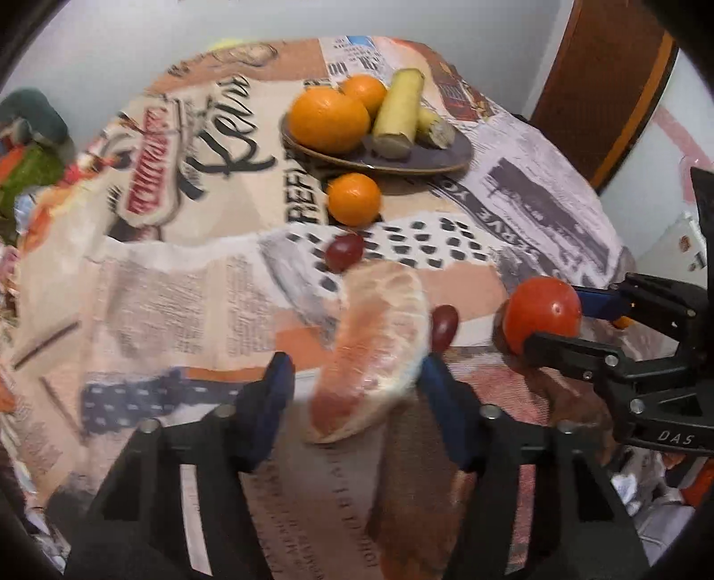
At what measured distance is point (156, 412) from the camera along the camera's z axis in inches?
4.11

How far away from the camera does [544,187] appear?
0.250 m

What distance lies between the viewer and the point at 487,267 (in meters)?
0.172

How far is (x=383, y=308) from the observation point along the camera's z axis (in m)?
0.131

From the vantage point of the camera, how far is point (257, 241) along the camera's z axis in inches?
6.78

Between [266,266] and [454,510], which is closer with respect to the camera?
[454,510]

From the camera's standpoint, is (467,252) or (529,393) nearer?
(529,393)

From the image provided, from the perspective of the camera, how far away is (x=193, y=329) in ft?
0.437

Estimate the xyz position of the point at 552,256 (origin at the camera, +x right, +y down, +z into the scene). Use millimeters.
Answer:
(171, -27, 197)

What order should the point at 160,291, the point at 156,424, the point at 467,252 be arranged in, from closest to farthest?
1. the point at 156,424
2. the point at 160,291
3. the point at 467,252

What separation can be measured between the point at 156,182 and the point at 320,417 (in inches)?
9.97

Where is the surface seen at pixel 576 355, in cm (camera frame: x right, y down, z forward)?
(10.1, 3.1, 9.3)

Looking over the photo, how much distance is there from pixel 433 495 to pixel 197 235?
0.213 meters

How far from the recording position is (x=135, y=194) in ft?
0.556

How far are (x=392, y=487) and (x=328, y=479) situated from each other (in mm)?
27

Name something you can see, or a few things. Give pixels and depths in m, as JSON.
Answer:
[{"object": "peeled citrus segment", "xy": [375, 348], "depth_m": 0.117}]

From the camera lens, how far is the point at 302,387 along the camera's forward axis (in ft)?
0.405

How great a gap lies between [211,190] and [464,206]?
0.209 m
